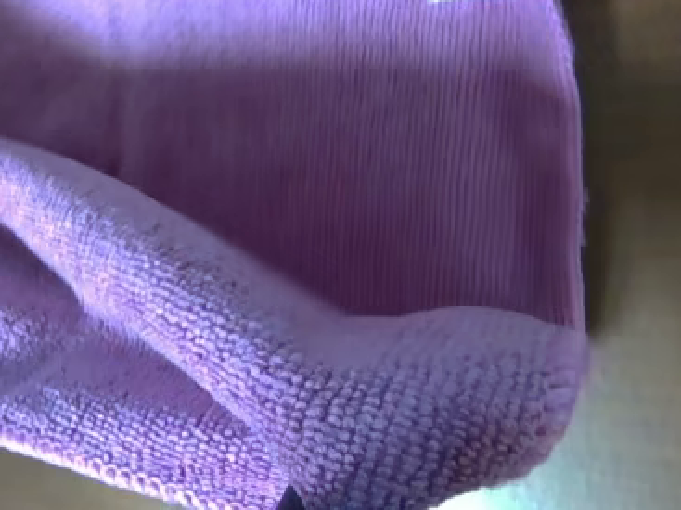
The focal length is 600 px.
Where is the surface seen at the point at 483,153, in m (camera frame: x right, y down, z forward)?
(0.036, -0.025, 0.152)

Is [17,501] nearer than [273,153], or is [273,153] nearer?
[273,153]

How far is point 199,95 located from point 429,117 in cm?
7.2

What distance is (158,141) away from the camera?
0.624 ft

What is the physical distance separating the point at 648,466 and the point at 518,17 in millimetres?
114

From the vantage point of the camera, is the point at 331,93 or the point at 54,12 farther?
the point at 54,12

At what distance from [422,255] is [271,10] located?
81 millimetres

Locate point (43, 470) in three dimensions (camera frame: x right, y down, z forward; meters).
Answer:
(-0.120, 0.087, 0.236)

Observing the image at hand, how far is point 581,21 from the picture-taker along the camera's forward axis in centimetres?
14.5

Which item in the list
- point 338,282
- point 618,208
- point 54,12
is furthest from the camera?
point 54,12

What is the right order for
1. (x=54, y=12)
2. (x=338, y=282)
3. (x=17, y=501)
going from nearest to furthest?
(x=338, y=282) → (x=54, y=12) → (x=17, y=501)

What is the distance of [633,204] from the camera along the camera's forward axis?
0.143 metres

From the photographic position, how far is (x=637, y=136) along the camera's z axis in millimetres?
142

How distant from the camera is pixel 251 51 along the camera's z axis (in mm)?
176

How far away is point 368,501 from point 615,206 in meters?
0.104

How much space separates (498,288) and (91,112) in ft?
0.471

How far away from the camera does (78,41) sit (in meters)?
0.203

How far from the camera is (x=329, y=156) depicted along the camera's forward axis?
0.168m

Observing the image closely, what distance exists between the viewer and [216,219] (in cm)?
18.0

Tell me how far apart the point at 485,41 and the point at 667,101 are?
44 mm

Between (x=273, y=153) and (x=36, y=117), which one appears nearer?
(x=273, y=153)

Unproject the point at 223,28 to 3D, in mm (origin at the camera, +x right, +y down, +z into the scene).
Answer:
(-34, -66, 179)

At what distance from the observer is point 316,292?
0.168 m
